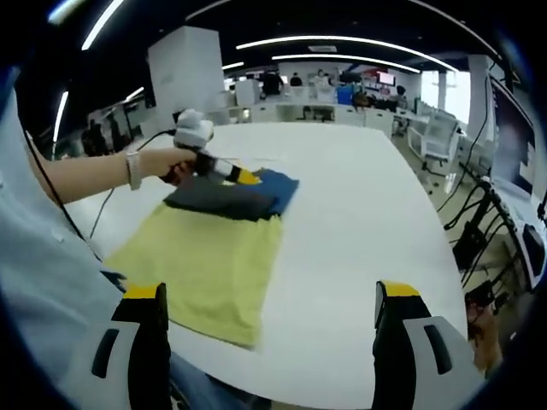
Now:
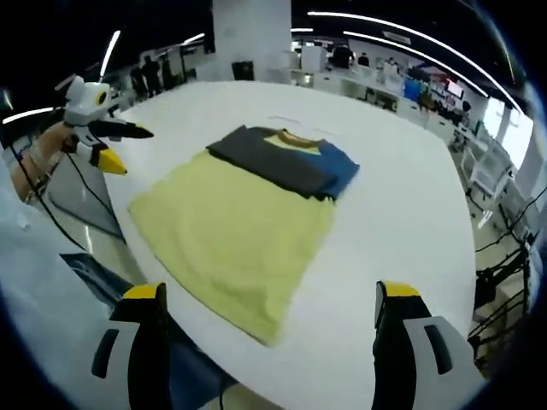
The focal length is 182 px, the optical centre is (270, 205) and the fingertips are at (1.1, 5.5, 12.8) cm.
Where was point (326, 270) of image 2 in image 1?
[285, 275]
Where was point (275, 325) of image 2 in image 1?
[252, 329]
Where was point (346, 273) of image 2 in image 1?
[305, 273]
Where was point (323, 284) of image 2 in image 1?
[286, 287]
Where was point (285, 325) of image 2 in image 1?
[261, 328]
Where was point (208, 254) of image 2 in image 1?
[181, 286]
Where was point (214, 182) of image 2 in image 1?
[176, 228]
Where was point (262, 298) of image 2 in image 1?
[235, 310]
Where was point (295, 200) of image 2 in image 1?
[245, 225]
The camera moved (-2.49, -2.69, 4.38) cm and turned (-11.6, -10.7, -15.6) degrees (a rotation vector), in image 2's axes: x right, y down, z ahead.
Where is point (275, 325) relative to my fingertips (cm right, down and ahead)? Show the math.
In image 1: (252, 329)
Lens distortion: large, but it has little effect on this depth
Corrected for the turn = (252, 329) rotated by (11.6, 10.7, 15.6) degrees = (262, 276)
Shift in y = 276 - 325 = -49 px
Pixels from centre = 276 - 205 = 71 px
Depth = (focal length * move down - pixels from centre * move ahead) / shift = (182 * (-2.69) - 71 * 4.38) / (-49) = (-489.58 - 310.98) / (-49) = -800.56 / (-49) = 16.3 cm
Right of the camera ~ 0.6 cm
Down from the camera ~ 12.9 cm
Offset = (right, down, depth) - fingertips = (0.6, 12.9, 16.3) - (1.1, 5.5, 12.8) = (-0.5, 7.4, 3.5) cm
Between the fingers? no
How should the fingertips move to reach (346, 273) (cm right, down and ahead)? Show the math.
In image 1: (305, 273)
Lens distortion: too large to triangulate
Depth by eye ~ 21.3 cm
Right of the camera ~ 10.1 cm
Down from the camera ~ 9.1 cm
Offset = (right, down, depth) - fingertips = (10.1, 9.1, 21.3) - (1.1, 5.5, 12.8) = (9.0, 3.6, 8.5) cm
Between the fingers? no
